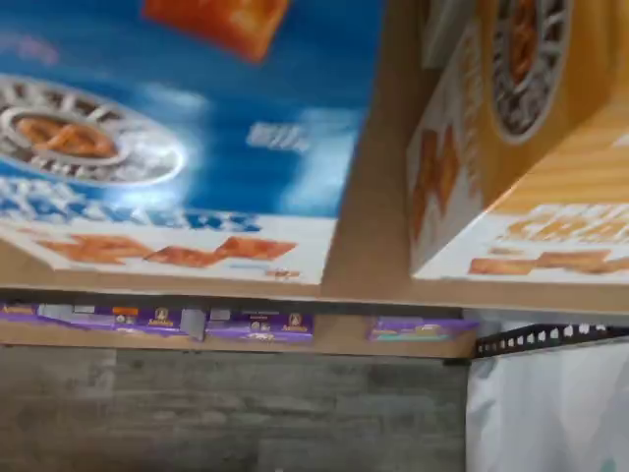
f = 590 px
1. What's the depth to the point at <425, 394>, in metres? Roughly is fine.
Roughly 1.03 metres.
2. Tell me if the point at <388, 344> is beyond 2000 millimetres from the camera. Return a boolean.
False
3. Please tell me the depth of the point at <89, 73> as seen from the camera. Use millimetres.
Roughly 116 millimetres.
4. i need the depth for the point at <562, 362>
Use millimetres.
Roughly 950 millimetres.
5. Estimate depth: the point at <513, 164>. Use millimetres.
Roughly 164 millimetres.
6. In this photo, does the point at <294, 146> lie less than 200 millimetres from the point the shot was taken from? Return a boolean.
True
